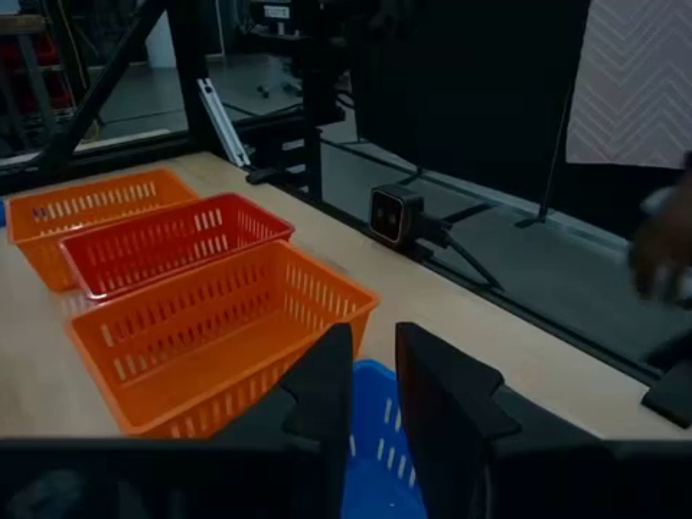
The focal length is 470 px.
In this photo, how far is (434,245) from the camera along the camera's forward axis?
459mm

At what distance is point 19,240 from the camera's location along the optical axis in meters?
0.397

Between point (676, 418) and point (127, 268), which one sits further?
point (127, 268)

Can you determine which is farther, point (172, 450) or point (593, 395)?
point (593, 395)

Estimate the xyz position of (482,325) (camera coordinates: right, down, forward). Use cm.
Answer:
(10.4, 5.0, 35.8)

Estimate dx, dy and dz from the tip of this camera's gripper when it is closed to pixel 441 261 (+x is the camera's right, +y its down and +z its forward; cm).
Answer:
(8.0, -1.8, 32.5)

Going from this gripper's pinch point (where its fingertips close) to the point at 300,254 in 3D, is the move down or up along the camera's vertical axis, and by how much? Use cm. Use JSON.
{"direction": "up", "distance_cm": 2.4}

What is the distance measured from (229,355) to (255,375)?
0.095 m

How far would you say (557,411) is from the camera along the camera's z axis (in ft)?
0.935

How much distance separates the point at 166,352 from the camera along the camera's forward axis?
0.318 metres

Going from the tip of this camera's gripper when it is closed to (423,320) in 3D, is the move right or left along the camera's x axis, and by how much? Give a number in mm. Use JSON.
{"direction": "right", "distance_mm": 51}

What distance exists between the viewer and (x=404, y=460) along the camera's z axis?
0.754 ft

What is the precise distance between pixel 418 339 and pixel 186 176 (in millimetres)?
625

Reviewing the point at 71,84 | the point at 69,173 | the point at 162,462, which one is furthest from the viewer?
the point at 71,84

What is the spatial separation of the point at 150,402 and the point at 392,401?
0.533 ft

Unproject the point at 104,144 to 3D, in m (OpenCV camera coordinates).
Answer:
(-0.383, -0.182, 0.733)

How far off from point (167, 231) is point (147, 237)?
1.8cm

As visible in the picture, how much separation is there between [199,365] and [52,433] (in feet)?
0.305

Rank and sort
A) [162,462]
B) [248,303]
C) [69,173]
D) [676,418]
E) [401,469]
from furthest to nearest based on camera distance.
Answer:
[69,173] → [248,303] → [676,418] → [401,469] → [162,462]

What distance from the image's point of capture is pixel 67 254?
0.341m

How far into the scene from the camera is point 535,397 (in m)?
0.296

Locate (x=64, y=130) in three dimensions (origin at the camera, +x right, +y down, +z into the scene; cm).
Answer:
(-39.2, -18.0, 64.1)

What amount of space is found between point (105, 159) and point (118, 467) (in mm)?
745

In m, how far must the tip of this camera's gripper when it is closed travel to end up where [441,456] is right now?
0.037

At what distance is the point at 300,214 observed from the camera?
0.535 metres

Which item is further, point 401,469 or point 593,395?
point 593,395

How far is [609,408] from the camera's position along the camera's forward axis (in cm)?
28.5
